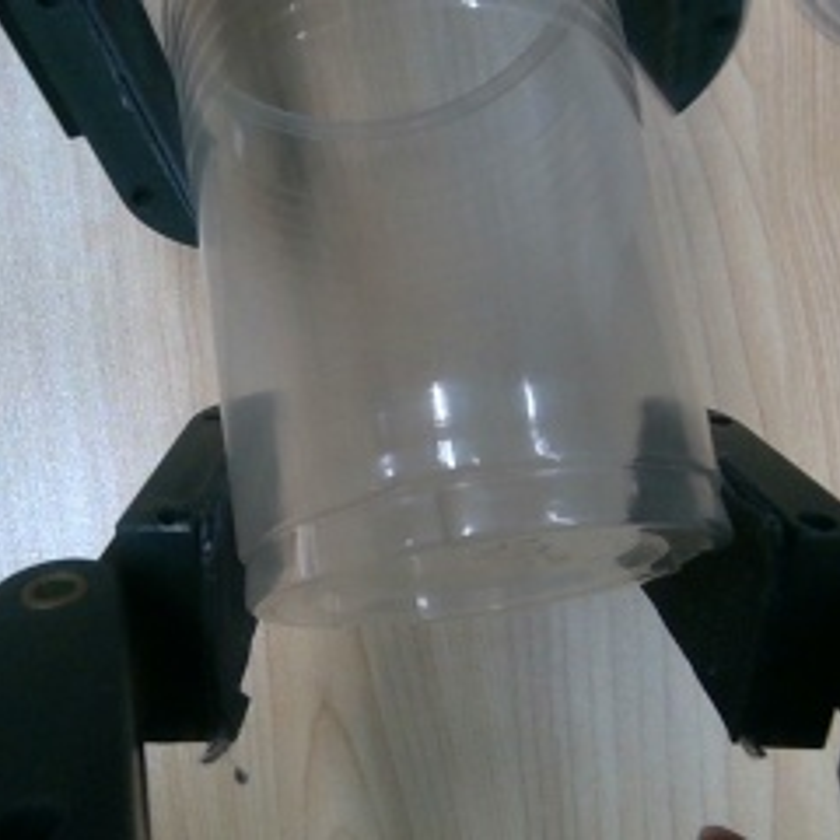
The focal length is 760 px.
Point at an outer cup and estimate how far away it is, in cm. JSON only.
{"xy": [467, 425], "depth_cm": 6.9}
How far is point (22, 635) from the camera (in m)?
0.060
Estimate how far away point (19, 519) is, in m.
0.171
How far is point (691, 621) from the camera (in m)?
0.088
